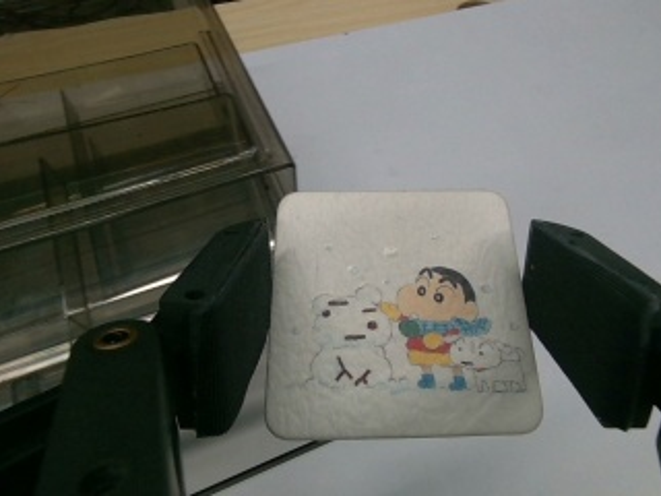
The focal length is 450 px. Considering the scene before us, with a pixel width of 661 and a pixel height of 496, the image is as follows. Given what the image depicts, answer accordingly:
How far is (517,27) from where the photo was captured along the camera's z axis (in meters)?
0.358

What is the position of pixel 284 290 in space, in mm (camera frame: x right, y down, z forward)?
(-10, 9, 96)

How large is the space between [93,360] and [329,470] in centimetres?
15.7

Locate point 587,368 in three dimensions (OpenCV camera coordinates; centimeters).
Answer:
(4.8, 2.3, 7.9)

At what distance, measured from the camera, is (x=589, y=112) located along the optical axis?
0.310 metres

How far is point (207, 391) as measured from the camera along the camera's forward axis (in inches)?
2.88

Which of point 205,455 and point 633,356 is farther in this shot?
point 205,455

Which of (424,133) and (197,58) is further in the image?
(424,133)

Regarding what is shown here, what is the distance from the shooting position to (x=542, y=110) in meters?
0.311

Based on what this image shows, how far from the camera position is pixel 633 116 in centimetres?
31.0

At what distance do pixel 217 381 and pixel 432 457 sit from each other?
6.25 inches

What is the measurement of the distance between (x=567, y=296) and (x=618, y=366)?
0.054 feet

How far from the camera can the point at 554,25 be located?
1.183 ft

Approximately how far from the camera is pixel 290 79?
319mm

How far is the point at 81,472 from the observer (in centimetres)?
5.1

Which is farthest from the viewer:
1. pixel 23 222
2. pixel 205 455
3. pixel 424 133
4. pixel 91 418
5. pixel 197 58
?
pixel 424 133

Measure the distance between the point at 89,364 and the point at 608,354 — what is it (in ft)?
0.272
